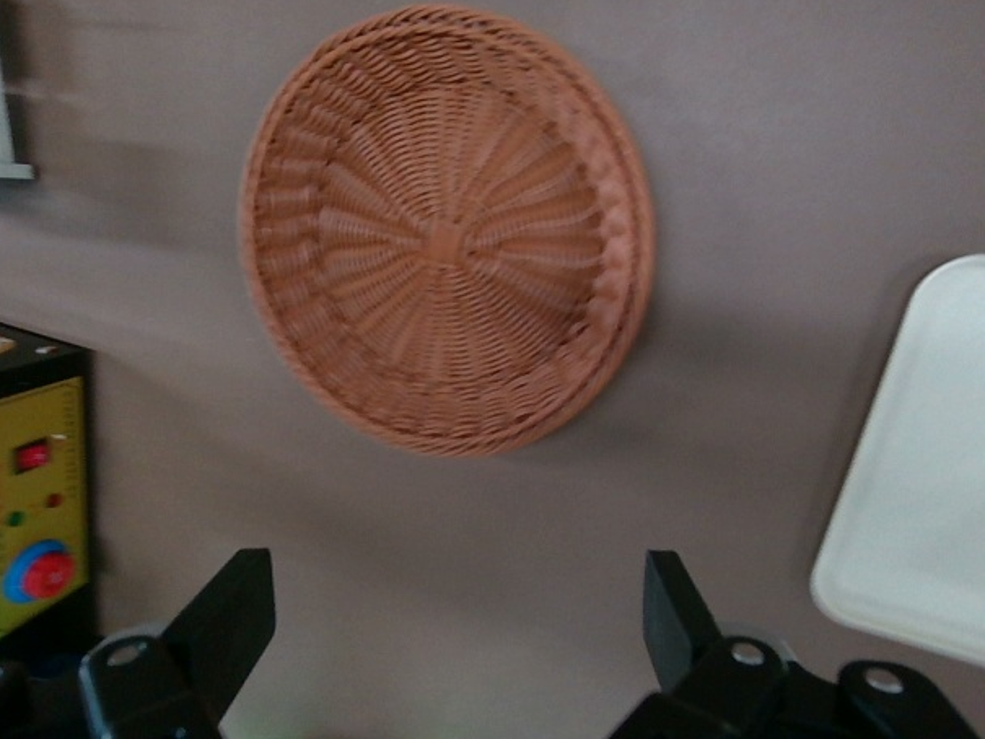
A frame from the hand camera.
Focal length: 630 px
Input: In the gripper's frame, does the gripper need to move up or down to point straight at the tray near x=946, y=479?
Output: Down
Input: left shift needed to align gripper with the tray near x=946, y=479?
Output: Nope
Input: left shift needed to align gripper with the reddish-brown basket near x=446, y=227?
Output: Yep
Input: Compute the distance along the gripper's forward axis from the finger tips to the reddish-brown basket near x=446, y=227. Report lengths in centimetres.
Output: 30.9cm
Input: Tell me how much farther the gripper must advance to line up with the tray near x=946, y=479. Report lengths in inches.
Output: 9.5in
